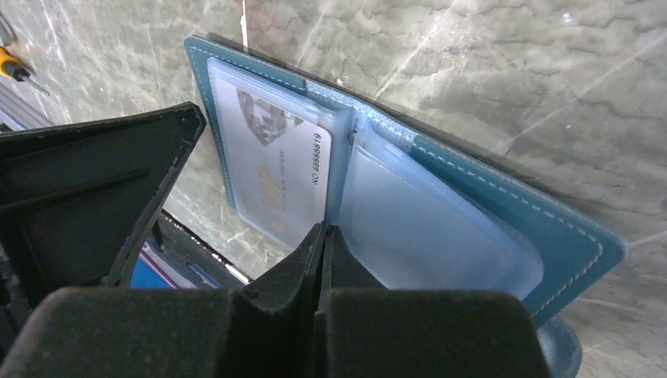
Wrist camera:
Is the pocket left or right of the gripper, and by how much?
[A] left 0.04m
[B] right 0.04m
B
